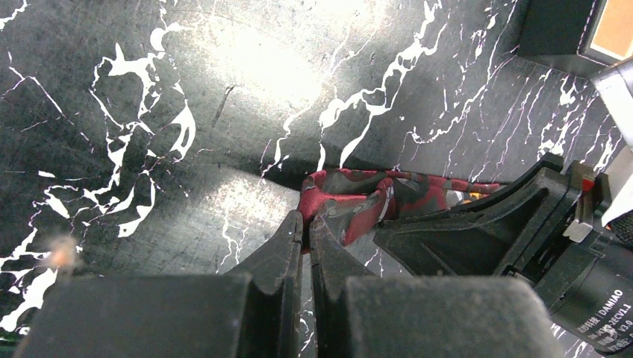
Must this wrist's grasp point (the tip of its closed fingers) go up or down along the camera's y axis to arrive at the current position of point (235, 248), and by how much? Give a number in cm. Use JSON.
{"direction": "down", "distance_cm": 2.4}

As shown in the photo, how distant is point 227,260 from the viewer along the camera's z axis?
20.4 centimetres

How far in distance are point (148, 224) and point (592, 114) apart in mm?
427

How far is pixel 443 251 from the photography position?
7.83 inches

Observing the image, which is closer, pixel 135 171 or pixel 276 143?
pixel 135 171

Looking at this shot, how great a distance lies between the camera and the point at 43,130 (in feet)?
0.47

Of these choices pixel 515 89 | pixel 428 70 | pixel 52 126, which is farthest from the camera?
pixel 515 89

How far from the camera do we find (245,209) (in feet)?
0.65

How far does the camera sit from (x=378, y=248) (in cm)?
25.9

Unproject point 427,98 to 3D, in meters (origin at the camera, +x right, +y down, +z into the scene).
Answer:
(0.085, -0.061, 0.233)

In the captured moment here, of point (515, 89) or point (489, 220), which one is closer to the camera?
point (489, 220)

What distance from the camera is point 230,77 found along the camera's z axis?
172 millimetres

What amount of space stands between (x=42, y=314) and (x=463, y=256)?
0.20 meters

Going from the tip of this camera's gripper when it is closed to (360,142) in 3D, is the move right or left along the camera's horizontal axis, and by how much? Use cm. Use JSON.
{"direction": "right", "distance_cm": 3.6}

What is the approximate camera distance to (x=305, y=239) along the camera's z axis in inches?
5.28

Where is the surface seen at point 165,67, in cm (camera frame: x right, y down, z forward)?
(-7.1, -5.6, 15.7)

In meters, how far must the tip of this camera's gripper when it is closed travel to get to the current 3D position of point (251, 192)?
0.06

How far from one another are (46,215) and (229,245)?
94 mm

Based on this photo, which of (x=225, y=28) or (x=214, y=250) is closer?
(x=225, y=28)

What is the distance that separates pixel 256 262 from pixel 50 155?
0.416ft

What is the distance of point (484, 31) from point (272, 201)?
200mm

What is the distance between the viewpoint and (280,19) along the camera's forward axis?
173 millimetres

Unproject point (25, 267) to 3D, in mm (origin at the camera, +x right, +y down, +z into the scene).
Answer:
(-141, 42, 158)

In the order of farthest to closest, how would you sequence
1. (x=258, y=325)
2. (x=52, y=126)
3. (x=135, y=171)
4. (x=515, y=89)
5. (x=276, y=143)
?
(x=515, y=89), (x=276, y=143), (x=135, y=171), (x=52, y=126), (x=258, y=325)

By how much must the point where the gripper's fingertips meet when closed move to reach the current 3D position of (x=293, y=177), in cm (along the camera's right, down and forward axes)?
(-0.8, -2.0, 5.7)

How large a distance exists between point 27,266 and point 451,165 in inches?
11.17

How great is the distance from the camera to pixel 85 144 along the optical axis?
153mm
